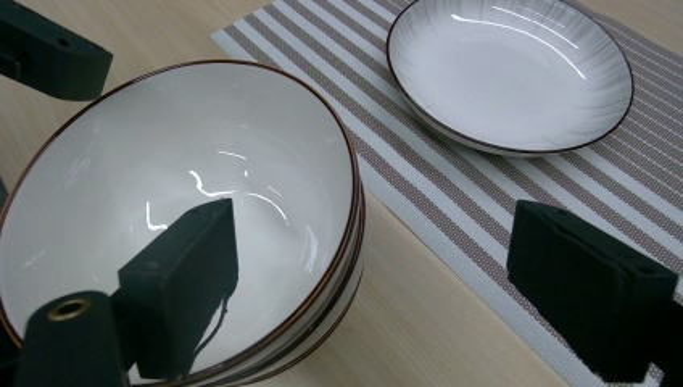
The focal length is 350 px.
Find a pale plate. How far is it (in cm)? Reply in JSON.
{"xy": [511, 70], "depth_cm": 29.2}
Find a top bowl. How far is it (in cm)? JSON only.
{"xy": [211, 131], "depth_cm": 15.5}
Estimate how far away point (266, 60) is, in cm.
30.8
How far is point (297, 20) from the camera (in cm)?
33.3
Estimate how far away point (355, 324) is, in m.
0.205
